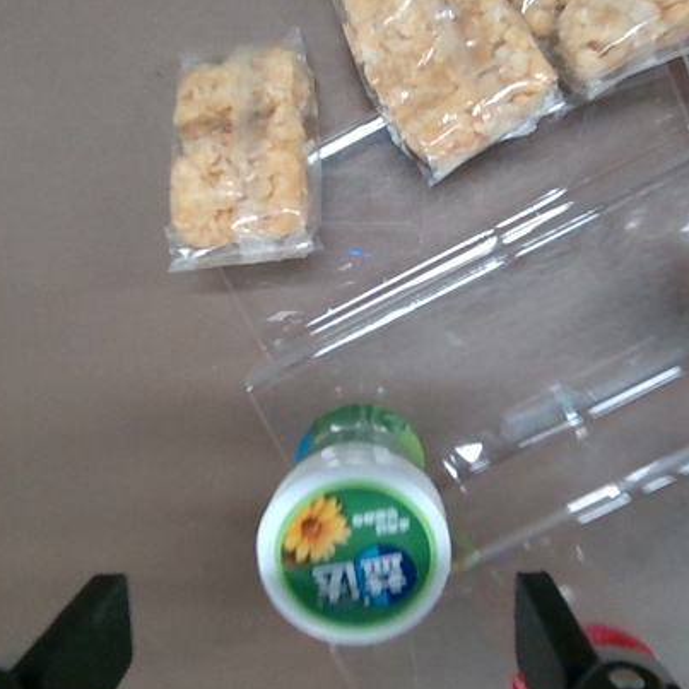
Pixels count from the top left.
Input: What is the current distance between the fingertips and the green gum @ <354, 546> in cm? No need to be exact. Tell me briefly.
Output: Estimated at 3 cm.
